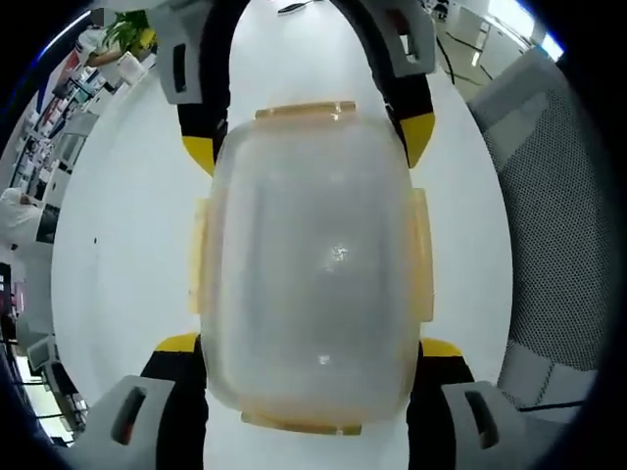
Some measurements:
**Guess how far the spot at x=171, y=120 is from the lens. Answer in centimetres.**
23.1 centimetres.

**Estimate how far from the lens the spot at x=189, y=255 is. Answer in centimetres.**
17.8 centimetres.

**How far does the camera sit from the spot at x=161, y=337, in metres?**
0.167 metres.

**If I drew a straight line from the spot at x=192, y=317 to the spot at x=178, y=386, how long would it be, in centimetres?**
13.5 centimetres.

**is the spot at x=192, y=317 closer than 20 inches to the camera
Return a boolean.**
True

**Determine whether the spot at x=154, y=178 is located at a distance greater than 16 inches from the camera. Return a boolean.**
False

